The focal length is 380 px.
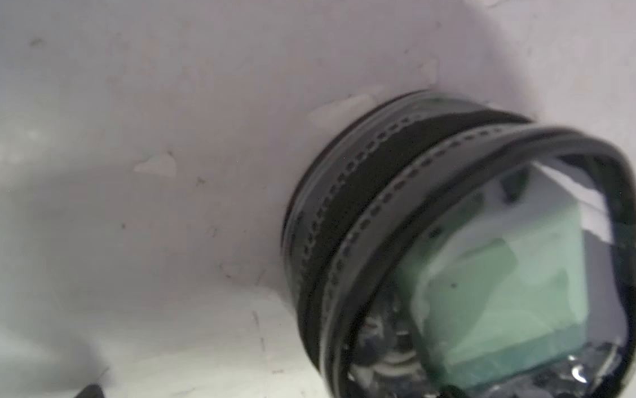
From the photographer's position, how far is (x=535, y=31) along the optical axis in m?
0.10

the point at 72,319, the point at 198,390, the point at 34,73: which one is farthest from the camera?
the point at 198,390

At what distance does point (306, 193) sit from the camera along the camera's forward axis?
0.298 ft

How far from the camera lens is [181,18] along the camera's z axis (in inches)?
2.77

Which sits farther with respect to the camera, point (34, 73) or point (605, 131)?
point (605, 131)

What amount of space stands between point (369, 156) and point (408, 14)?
31 millimetres

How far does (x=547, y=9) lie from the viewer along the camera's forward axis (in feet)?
0.33

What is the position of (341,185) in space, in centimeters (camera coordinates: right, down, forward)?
(0.5, -0.3, 8.4)

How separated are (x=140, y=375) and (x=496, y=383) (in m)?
0.09

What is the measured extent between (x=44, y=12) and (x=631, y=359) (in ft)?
0.50

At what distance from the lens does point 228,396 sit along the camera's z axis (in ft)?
0.38

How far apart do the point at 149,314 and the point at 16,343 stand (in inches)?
1.21

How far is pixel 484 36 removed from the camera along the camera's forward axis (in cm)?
9.6

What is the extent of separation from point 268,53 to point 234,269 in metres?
0.05

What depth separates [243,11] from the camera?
0.242 ft

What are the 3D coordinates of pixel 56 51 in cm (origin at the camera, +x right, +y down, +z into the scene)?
(-4.8, -2.5, 6.5)

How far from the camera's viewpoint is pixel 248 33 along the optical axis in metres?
0.08

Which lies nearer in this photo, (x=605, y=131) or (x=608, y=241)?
(x=608, y=241)

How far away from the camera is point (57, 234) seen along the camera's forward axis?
0.08m

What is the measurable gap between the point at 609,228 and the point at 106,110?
109mm

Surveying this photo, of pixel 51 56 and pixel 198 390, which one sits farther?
pixel 198 390

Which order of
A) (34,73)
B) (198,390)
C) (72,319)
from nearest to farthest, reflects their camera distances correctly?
(34,73), (72,319), (198,390)

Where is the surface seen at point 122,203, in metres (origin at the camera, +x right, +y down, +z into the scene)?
(-0.044, 0.001, 0.080)
